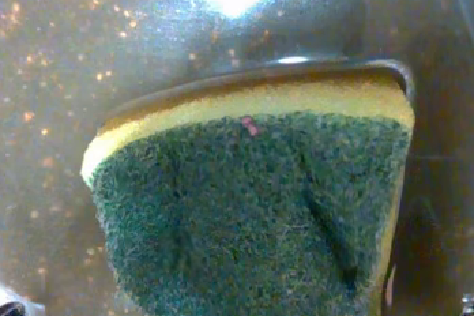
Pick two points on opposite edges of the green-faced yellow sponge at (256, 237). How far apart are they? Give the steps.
Actual size ≈ 5.1 cm
Endpoints: (105, 237), (392, 237)
Size in the image = 392 - 105 = 287 px
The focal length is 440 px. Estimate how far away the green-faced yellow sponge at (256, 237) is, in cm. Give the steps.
Depth = focal length * actual size / size in the image = 440 * 5.1 / 287 = 7.8 cm
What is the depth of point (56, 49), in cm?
9.1
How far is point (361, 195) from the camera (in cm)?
7.2
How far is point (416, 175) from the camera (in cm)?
9.2
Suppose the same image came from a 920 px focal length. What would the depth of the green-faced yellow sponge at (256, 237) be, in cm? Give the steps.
Depth = focal length * actual size / size in the image = 920 * 5.1 / 287 = 16.3 cm
